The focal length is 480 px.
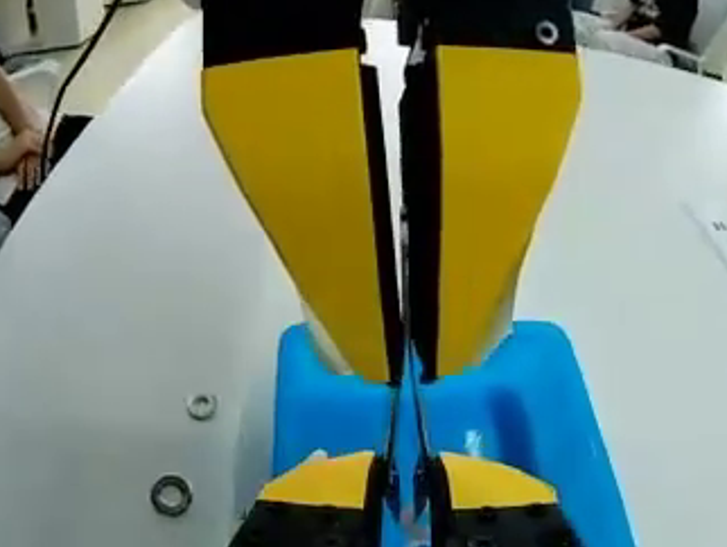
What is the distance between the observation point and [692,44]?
158.2cm

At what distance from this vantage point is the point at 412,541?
174 mm

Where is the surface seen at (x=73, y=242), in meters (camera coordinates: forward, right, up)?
(0.289, -0.203, 0.017)

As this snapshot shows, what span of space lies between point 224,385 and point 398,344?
7.05 inches

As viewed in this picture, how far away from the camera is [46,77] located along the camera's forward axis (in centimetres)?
85.7

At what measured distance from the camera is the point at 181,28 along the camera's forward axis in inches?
24.39

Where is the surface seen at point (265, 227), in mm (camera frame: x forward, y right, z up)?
(62, -13, 6)

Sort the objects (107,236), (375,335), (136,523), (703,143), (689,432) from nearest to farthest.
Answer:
(375,335) → (136,523) → (689,432) → (107,236) → (703,143)

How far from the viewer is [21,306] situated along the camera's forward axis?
24.7 cm

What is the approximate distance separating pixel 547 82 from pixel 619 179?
39.0 cm

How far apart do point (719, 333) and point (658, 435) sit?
4.27 inches

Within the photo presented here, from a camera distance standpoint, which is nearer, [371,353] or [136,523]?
[371,353]

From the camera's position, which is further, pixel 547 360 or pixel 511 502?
pixel 547 360

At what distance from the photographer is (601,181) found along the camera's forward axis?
1.242ft

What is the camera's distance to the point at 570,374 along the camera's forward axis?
18.1cm

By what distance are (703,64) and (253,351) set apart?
223.5 cm

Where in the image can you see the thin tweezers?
[421, 444]

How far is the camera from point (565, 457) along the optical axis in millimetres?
174
